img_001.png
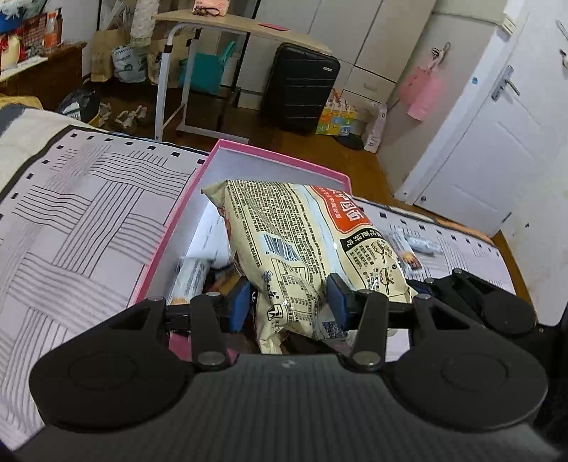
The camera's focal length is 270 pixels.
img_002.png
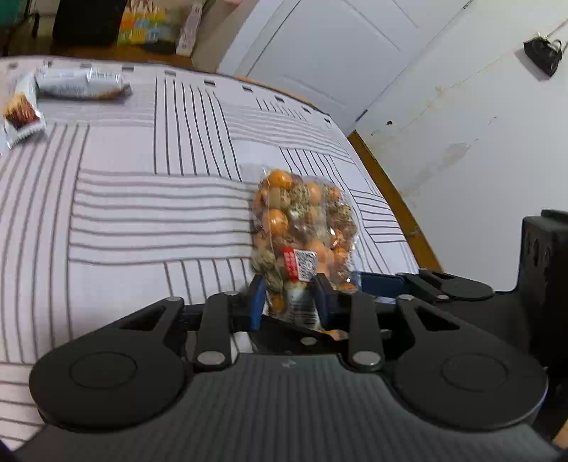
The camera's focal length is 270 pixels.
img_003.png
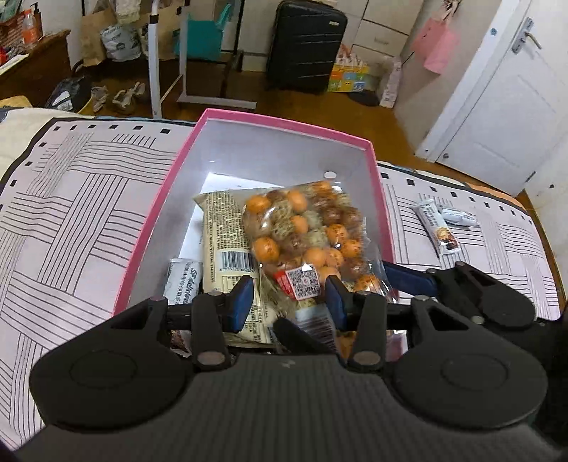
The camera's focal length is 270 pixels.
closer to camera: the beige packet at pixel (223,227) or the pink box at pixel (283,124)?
the beige packet
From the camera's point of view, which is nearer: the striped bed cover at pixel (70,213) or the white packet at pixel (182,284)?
the white packet
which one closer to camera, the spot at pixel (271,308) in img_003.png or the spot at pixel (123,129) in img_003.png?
the spot at pixel (271,308) in img_003.png
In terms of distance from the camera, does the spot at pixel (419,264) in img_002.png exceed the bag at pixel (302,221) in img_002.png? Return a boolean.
true
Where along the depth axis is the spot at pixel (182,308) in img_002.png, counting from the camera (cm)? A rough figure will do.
9 cm
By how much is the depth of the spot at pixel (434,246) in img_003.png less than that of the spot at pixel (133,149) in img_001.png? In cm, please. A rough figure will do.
8 cm
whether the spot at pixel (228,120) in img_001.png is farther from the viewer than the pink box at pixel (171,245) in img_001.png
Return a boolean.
true
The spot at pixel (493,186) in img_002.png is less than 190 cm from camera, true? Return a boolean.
true
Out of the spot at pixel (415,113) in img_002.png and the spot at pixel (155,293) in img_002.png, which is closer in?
the spot at pixel (155,293) in img_002.png
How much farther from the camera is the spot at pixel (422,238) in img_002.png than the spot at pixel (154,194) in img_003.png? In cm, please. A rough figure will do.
101 cm
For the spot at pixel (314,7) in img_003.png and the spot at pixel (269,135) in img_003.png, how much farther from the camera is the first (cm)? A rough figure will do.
69 cm
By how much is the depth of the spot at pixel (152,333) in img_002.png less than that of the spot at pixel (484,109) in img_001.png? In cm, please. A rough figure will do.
93 cm
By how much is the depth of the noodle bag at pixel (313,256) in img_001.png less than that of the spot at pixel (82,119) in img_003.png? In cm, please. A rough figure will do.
23 cm
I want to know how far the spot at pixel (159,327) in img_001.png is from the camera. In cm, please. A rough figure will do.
7 cm
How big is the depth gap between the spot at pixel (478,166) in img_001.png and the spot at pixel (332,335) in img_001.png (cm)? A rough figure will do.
109 cm
